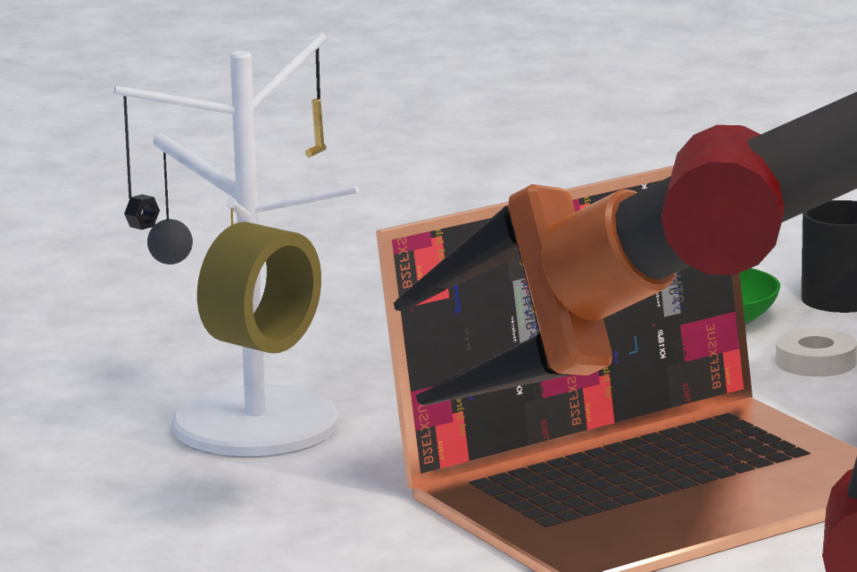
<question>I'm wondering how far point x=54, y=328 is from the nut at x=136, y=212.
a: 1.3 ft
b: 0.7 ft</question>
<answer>a</answer>
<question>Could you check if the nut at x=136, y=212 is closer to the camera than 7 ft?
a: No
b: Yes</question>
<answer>a</answer>
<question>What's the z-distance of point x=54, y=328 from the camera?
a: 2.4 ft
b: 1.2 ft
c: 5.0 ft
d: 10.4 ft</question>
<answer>d</answer>
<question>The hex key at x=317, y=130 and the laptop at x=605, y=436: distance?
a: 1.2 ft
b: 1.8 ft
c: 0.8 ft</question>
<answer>a</answer>
